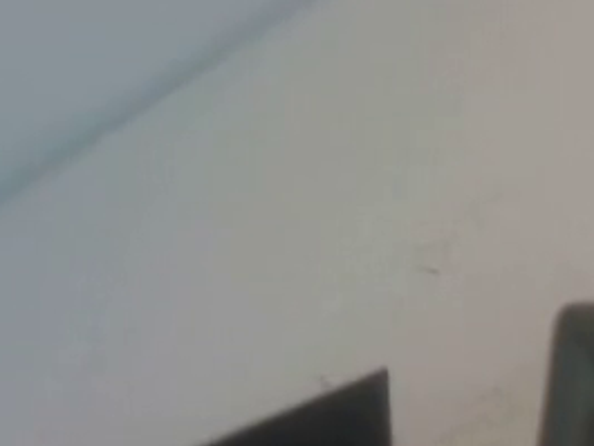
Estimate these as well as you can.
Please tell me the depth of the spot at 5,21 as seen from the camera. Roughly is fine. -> around 76 centimeters
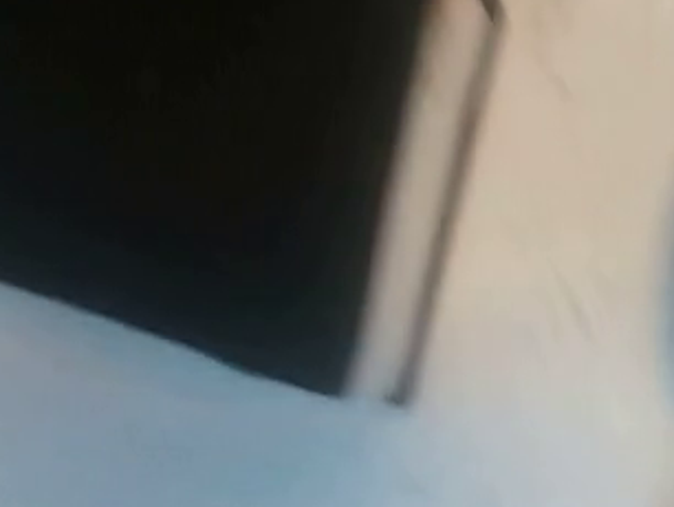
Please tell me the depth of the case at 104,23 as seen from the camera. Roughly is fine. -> around 22 centimeters
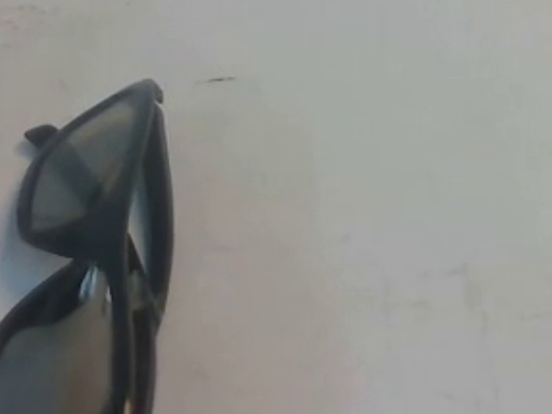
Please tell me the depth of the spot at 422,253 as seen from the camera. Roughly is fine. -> around 31 centimeters
